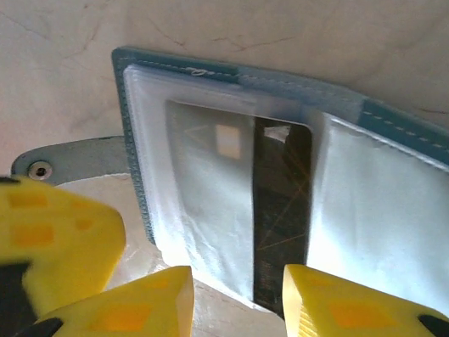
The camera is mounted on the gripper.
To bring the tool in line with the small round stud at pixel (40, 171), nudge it left.
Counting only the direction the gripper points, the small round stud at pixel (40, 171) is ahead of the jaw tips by 0.063 metres.
